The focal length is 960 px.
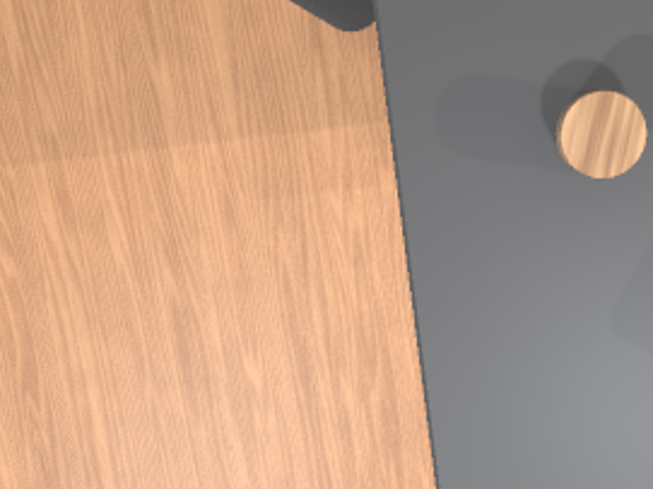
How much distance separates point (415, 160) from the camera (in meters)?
0.409

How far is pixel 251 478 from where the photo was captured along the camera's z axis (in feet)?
4.753

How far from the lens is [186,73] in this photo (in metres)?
1.382

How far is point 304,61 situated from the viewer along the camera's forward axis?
53.31 inches

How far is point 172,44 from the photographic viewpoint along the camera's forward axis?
1380 millimetres

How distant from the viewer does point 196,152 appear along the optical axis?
1.395 m

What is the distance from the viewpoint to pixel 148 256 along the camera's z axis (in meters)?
1.426

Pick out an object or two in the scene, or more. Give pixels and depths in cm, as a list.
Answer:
- cylinder (601,133): 37.3 cm

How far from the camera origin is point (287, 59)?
53.44 inches
